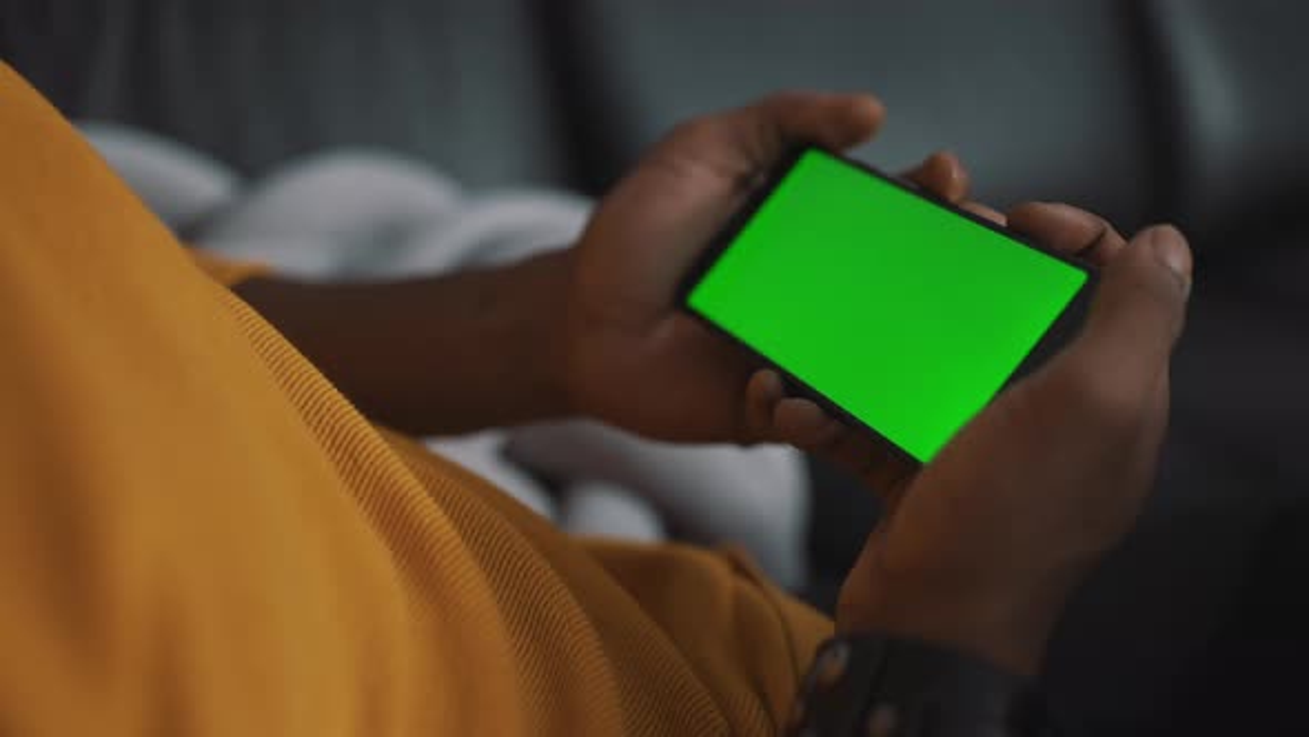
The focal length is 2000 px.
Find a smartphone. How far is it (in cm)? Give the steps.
Position in the image: (884, 300)
Endpoints: (706, 251), (1066, 336)
Span in the image = sqrt((1066 - 706)^2 + (336 - 251)^2) = 370 px
True span ≈ 11.3 cm
Depth = focal length * true span / span in the image = 2000 * 11.3 / 370 = 61.1 cm
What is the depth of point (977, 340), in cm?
57.3
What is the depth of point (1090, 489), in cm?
48.8
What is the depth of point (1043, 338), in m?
0.554
